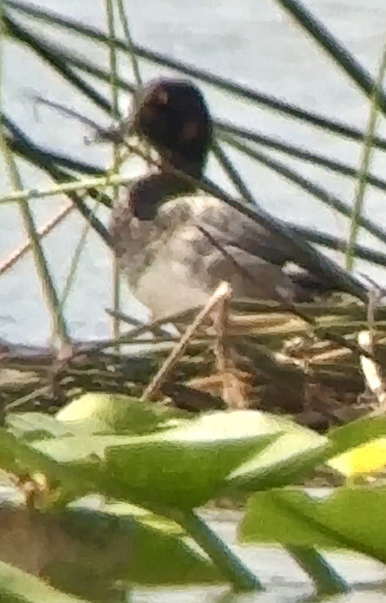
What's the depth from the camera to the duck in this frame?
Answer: 167.9 cm.
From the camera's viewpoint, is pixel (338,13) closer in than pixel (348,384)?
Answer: No.
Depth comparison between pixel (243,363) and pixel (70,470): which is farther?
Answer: Pixel (243,363).
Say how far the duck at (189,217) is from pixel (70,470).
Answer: 95.4 cm.
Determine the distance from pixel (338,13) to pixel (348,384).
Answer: 101.4 cm.
